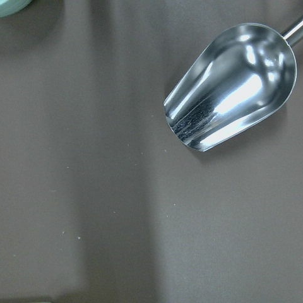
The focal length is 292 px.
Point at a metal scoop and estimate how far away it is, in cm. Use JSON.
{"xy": [232, 85], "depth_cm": 30.9}
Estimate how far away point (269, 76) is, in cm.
30.5
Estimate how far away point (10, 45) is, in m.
0.34
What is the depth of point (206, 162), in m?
0.34
